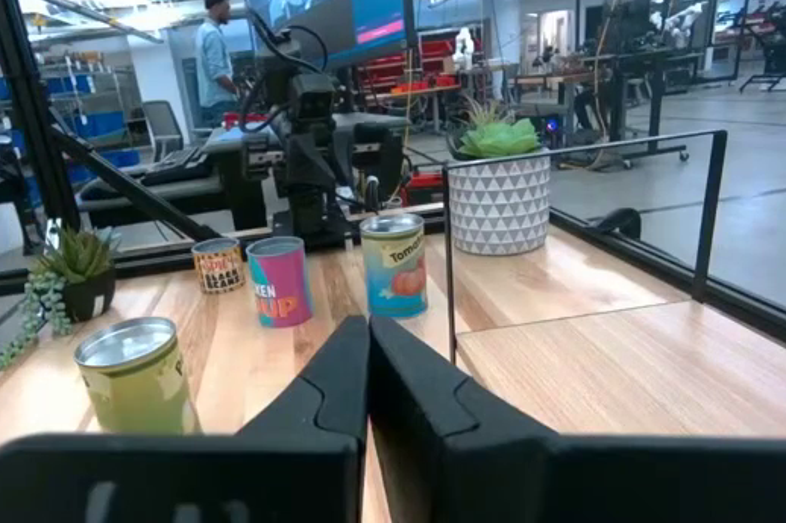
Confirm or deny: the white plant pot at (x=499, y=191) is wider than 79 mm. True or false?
true
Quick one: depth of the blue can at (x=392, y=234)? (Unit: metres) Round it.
~0.50 m
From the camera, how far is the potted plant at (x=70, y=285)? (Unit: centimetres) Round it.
~62 cm
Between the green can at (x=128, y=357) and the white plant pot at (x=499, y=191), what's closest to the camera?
the green can
